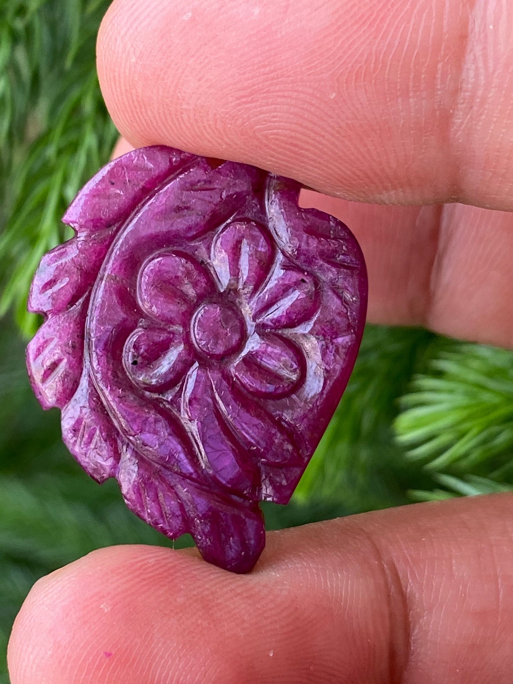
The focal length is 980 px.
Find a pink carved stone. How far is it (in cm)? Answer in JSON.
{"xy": [197, 340], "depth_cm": 7.2}
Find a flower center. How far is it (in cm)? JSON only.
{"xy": [217, 329], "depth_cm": 7.1}
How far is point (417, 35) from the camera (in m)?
0.063
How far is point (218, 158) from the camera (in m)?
0.072
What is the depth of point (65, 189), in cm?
8.7
